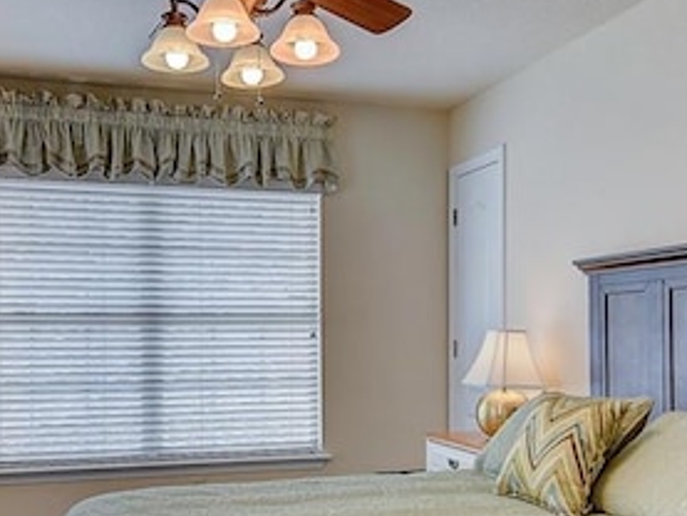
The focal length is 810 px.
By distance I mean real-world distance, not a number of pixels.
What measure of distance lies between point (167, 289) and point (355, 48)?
5.24 feet

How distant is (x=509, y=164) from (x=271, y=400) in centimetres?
180

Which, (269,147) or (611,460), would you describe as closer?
(611,460)

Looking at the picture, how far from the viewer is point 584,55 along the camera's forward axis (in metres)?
3.74

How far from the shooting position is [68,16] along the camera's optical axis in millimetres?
3369

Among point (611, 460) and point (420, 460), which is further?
point (420, 460)

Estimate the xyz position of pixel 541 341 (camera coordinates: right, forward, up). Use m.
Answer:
(0.94, 3.91, -0.41)

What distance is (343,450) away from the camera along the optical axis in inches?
182

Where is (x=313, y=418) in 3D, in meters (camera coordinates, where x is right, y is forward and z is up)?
(-0.18, 4.59, -0.92)

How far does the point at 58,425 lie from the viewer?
412 centimetres

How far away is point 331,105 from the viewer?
15.6 ft

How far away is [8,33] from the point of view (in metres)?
3.56

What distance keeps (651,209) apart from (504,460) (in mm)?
1237

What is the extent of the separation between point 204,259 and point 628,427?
103 inches

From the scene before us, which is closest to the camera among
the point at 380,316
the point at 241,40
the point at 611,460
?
the point at 241,40

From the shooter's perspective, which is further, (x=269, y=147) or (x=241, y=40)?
(x=269, y=147)

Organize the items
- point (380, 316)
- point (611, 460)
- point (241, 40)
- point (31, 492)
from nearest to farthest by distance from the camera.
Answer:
point (241, 40) → point (611, 460) → point (31, 492) → point (380, 316)

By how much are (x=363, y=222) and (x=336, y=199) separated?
0.21m

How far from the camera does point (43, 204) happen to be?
418 cm

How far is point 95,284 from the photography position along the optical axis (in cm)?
424

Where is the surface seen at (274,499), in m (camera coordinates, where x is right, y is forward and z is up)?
(-0.22, 2.48, -0.76)

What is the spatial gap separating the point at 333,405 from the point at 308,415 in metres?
0.16

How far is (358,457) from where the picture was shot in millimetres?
4635
